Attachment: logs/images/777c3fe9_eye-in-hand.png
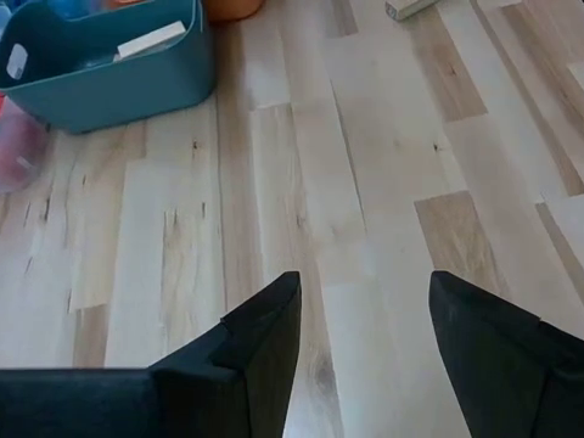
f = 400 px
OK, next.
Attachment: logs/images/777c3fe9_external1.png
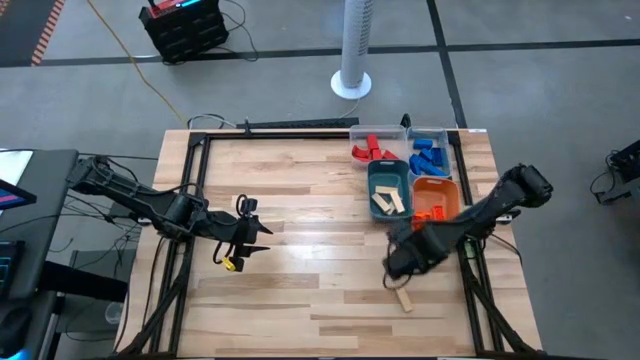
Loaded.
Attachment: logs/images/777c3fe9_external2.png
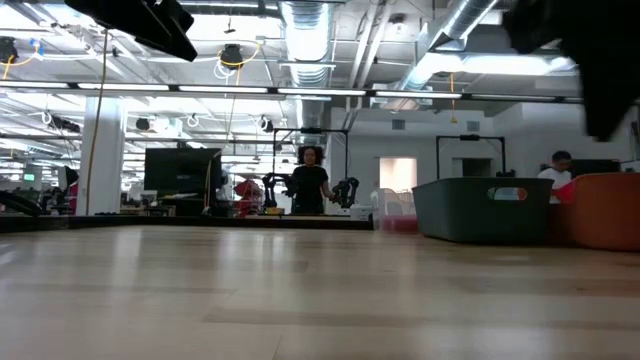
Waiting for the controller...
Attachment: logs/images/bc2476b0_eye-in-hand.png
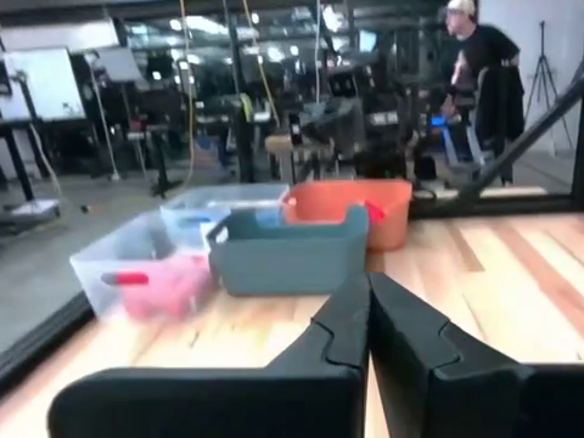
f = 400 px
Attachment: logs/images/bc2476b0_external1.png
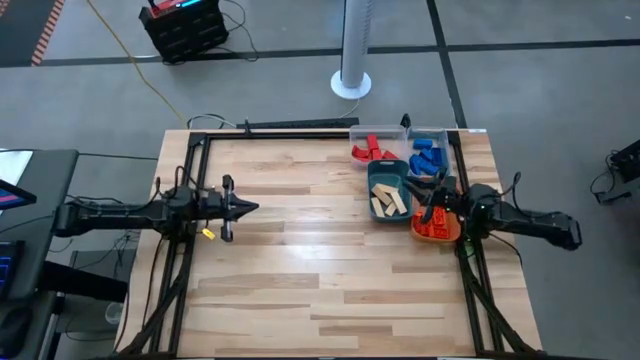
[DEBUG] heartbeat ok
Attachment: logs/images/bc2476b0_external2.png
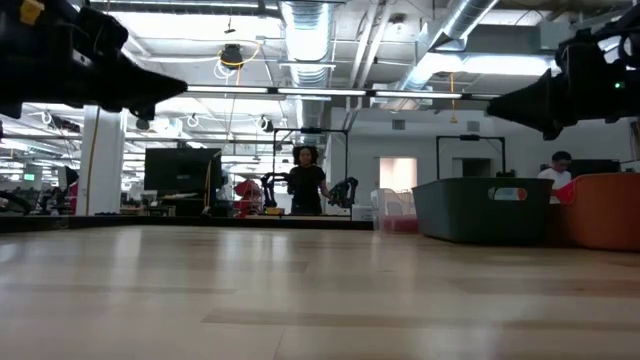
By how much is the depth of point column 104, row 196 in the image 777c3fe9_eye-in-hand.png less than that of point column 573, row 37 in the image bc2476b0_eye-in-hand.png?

3.421 meters

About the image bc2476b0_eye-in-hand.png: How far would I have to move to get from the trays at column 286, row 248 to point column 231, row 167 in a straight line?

4.609 meters

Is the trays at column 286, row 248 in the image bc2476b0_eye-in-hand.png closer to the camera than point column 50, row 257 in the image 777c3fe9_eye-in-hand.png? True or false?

False

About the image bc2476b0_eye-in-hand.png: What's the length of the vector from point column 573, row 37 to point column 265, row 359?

4.965 meters

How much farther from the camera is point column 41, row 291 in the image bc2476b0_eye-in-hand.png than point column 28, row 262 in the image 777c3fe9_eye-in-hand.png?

2.289 meters

